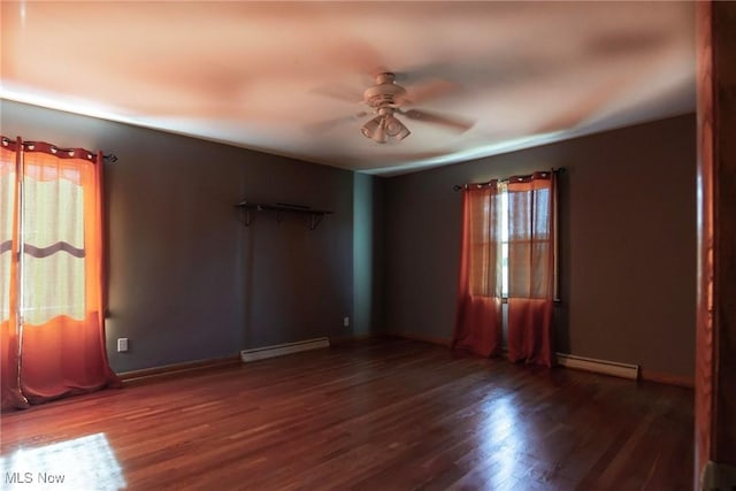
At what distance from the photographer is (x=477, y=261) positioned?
487cm

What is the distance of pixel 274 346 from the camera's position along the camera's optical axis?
467 centimetres

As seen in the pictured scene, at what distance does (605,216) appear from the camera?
3.97 m

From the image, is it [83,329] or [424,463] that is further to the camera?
[83,329]

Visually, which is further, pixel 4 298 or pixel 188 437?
pixel 4 298

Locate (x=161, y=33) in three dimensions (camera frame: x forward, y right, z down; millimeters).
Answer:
(2211, -1171, -1200)

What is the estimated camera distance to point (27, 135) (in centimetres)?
321

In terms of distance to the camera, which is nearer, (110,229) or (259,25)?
(259,25)

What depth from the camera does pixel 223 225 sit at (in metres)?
4.36

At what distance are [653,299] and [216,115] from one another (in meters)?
4.38

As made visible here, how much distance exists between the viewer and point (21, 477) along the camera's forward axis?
6.64ft

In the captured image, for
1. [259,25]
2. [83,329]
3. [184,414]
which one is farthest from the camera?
[83,329]

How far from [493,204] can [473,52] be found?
2.56 meters

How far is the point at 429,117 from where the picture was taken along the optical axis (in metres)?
3.48

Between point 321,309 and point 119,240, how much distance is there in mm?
2483

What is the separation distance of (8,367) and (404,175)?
4839mm

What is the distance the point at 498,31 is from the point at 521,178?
2525 mm

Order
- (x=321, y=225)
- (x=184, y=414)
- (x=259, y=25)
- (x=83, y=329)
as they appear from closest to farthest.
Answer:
(x=259, y=25) → (x=184, y=414) → (x=83, y=329) → (x=321, y=225)

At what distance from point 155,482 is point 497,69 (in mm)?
3127

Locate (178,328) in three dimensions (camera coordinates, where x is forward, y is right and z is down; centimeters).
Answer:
(400, -194, 85)

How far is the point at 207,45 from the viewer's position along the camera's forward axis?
232 centimetres

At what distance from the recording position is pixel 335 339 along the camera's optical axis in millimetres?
5332

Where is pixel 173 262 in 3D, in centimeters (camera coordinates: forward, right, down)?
(398, -199, 18)
